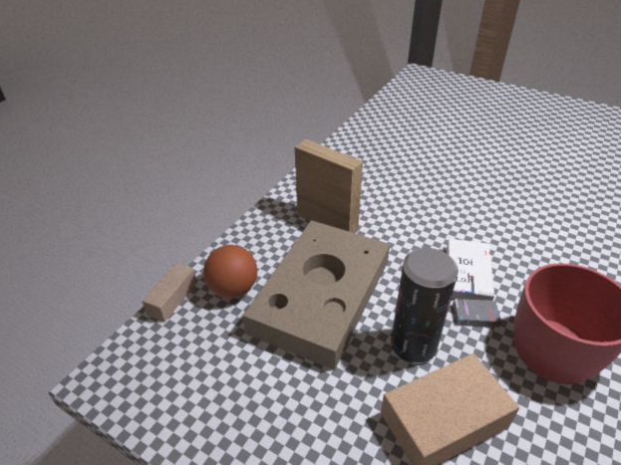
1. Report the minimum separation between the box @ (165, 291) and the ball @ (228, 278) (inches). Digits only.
0.7
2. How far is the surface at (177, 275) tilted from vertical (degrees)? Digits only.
90
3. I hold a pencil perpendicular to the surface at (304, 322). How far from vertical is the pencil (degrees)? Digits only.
0
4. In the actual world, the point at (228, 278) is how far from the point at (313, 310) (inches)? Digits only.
4.2
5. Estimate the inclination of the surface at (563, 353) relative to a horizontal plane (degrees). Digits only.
88
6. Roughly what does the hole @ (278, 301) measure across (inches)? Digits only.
0.9
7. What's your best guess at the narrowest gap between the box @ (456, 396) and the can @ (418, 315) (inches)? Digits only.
1.1
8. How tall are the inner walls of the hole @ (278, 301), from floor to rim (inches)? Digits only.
0.8
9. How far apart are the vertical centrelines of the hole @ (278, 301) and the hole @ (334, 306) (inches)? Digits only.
2.6
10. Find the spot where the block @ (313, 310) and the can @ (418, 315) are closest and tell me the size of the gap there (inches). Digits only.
1.7
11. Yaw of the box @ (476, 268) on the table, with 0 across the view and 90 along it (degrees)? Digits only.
78
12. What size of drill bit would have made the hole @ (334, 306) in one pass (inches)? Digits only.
1.0
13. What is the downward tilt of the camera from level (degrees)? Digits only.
42
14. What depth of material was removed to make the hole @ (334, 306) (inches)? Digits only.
0.3
